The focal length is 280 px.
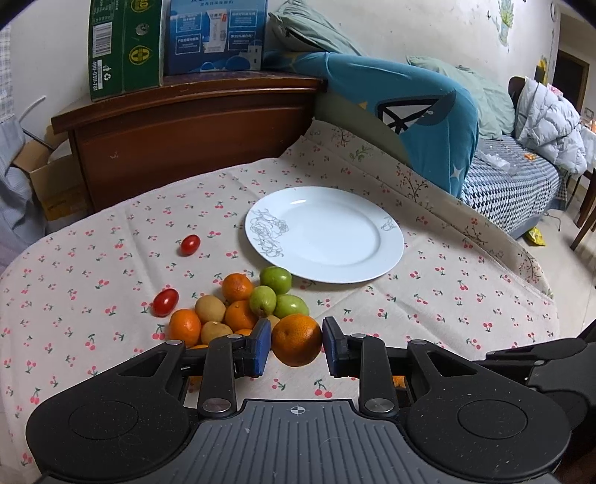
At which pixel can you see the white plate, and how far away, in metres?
(373,268), 0.305 metres

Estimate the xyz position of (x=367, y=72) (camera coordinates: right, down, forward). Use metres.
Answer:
(0.114, -0.307, 0.378)

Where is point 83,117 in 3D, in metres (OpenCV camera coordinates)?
(-0.319, -0.207, 0.281)

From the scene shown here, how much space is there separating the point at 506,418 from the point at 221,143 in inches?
20.39

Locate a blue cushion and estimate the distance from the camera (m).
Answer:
(410, 112), 0.344 m

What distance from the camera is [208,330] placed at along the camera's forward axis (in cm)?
21.5

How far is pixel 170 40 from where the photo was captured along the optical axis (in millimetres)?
468

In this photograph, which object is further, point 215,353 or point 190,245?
point 190,245

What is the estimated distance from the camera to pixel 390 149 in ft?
1.31

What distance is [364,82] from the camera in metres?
0.39

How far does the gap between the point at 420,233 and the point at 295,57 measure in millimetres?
487

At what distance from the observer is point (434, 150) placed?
334 millimetres

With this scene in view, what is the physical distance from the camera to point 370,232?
369mm

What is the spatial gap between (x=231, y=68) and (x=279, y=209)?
0.44 meters

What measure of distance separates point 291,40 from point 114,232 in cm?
53.0

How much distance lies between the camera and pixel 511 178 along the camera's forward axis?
0.61m

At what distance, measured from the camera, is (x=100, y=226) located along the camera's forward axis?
0.33 m

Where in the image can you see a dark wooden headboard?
[186, 130]

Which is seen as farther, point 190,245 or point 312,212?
point 312,212
